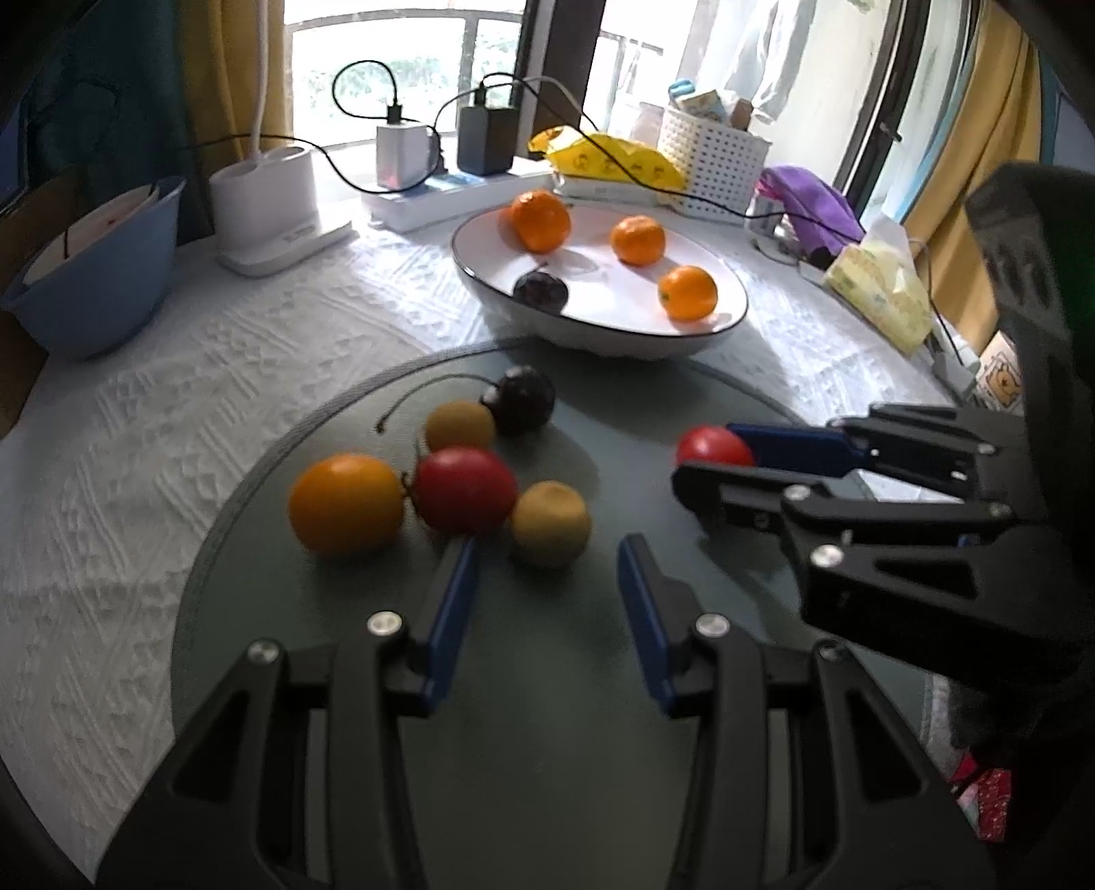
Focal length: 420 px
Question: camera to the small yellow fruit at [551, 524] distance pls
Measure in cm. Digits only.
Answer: 11.8

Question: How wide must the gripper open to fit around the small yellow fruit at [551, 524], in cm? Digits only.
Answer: 2.4

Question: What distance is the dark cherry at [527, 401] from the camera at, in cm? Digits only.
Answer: 14.9

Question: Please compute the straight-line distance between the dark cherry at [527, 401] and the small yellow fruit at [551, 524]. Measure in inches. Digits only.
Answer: 1.9

